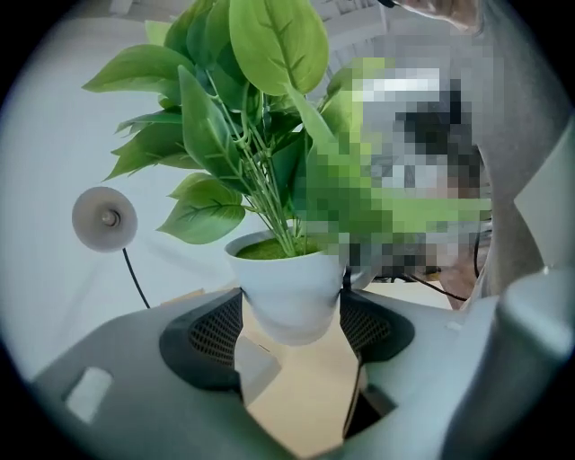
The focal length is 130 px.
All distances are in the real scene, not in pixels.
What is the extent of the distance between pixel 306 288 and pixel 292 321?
0.03 meters

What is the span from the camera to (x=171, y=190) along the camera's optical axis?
0.51m

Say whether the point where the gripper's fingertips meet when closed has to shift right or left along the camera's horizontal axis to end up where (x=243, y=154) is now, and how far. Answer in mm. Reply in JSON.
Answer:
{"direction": "left", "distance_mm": 33}

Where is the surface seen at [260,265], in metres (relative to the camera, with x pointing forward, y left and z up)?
(0.063, 0.013, -0.018)

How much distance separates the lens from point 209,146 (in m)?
0.05

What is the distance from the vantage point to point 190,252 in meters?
0.56

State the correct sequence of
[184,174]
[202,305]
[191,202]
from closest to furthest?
[202,305], [191,202], [184,174]

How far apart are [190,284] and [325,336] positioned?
62.0 centimetres

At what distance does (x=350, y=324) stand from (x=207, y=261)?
72.9 centimetres

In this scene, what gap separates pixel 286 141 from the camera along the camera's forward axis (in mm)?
68

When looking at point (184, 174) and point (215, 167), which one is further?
point (184, 174)

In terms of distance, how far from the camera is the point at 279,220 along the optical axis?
0.09 metres

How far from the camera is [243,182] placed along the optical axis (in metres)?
0.07

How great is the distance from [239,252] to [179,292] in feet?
2.21

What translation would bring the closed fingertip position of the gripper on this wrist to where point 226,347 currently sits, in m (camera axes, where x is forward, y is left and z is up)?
(-0.051, 0.044, -0.016)

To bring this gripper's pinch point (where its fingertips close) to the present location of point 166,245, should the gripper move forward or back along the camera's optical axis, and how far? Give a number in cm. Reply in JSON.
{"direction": "forward", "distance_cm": 37.1}

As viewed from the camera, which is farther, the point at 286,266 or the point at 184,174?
the point at 184,174

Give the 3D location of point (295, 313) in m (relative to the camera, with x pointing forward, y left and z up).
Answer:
(0.074, -0.004, -0.052)

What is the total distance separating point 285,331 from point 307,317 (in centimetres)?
2.2

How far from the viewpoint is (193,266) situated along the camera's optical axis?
22.32 inches

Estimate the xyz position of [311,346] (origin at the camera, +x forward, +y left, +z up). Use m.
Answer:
(0.279, -0.057, -0.304)

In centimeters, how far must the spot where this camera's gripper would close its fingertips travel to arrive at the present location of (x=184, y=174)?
77.2

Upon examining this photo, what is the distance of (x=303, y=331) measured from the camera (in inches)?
3.26

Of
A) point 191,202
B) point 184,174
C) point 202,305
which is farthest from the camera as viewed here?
point 184,174

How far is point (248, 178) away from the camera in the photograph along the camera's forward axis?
0.07 metres

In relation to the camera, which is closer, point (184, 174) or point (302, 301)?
point (302, 301)

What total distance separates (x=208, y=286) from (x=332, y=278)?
0.74m
